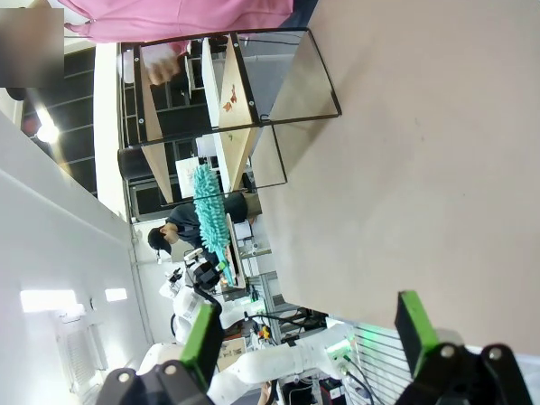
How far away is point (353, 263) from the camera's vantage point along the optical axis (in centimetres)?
60.4

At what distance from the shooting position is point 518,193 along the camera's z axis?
237 millimetres

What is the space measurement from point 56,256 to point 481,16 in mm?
3364

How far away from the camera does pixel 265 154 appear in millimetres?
1089

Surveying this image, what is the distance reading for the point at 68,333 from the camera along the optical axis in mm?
2435

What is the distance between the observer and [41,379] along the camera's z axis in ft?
5.721

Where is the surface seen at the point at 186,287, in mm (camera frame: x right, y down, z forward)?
(-317, 319, 1174)

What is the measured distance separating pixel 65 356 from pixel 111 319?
143.7cm

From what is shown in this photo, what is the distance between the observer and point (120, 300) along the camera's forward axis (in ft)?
13.642

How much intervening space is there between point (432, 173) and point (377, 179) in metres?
0.123

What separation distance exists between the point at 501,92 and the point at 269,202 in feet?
3.144

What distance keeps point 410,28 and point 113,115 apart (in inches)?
222.41

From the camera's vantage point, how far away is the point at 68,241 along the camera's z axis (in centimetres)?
295.5

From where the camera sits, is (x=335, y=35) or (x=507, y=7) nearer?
(x=507, y=7)

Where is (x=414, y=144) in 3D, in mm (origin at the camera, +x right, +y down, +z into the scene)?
(181, -74, 375)

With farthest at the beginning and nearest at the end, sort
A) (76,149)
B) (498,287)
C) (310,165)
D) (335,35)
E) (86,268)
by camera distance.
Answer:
(76,149) > (86,268) > (310,165) > (335,35) > (498,287)

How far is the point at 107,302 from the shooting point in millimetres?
3682

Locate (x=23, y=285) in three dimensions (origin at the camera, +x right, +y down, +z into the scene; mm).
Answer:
(-1905, 624, 1935)

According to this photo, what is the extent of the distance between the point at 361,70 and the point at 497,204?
0.941 feet

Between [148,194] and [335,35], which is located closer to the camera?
[335,35]

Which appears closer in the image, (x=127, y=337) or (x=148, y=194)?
(x=127, y=337)

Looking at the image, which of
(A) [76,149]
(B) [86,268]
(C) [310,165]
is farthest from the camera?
(A) [76,149]

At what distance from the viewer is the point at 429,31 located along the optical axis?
298 millimetres
